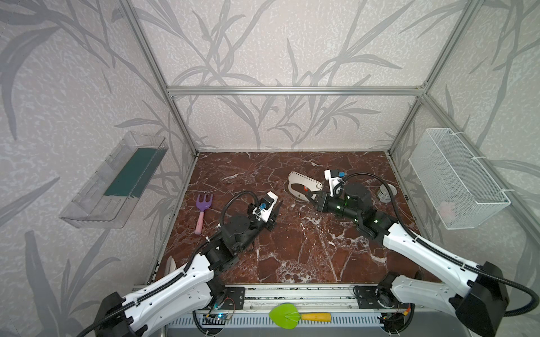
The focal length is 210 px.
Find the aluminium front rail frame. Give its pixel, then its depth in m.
(253, 296), 0.768 m
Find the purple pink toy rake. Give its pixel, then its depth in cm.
(205, 204), 99.2 cm
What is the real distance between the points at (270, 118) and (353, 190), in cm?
68.3
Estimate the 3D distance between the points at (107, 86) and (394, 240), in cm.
96.6
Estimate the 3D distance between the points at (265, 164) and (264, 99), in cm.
35.2
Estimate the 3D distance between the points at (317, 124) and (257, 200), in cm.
72.3
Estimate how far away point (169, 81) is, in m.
0.94
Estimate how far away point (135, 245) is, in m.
0.80
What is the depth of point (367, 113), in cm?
109.8
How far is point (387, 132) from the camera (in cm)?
119.3
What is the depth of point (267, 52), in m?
0.86
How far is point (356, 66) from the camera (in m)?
0.91
